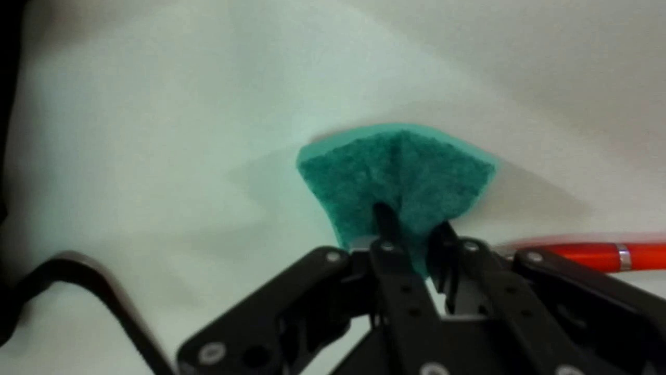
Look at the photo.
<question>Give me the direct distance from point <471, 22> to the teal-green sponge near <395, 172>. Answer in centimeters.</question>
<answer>6.4</answer>
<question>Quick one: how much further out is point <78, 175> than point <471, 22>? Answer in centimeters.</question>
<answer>6.9</answer>
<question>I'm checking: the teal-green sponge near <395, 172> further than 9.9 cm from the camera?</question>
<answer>Yes</answer>
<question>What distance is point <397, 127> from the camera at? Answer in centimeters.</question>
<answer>16.1</answer>
